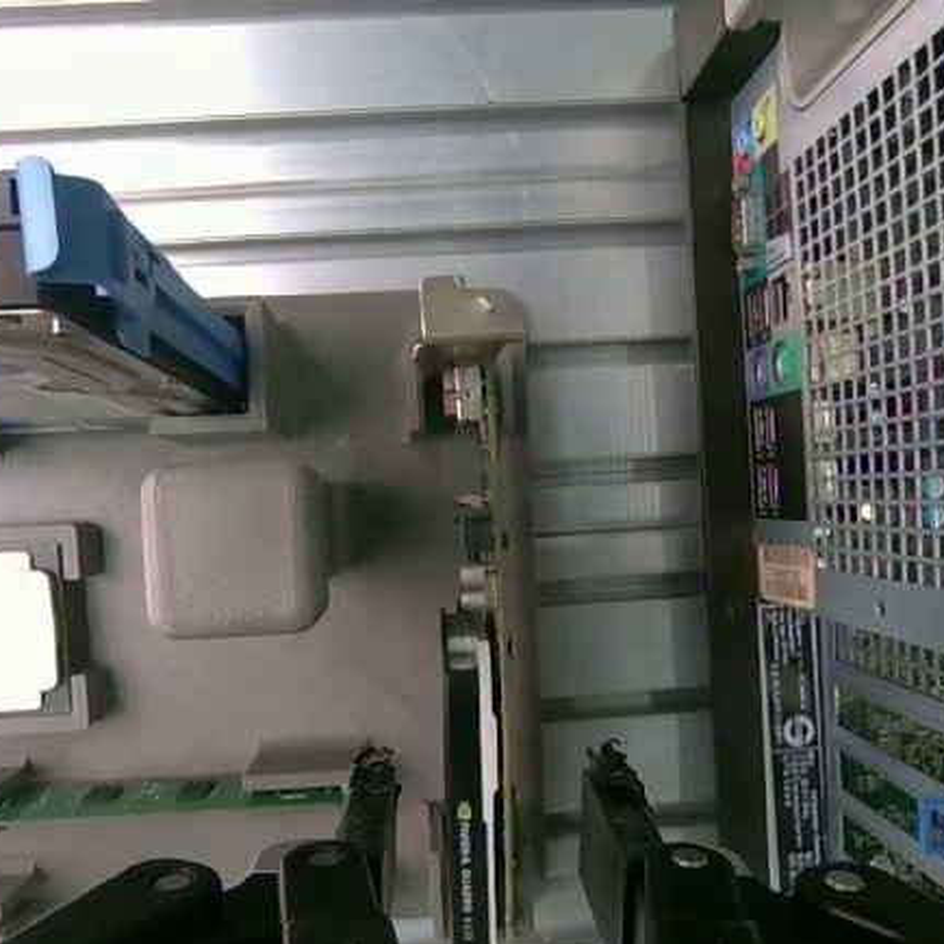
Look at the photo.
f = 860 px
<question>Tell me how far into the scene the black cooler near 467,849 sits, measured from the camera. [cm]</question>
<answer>21.0 cm</answer>
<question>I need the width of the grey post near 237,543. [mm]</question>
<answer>31 mm</answer>
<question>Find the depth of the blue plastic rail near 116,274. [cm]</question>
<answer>13.4 cm</answer>
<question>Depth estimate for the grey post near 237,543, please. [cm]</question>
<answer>13.9 cm</answer>
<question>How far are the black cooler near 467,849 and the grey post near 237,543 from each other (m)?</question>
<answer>0.111 m</answer>
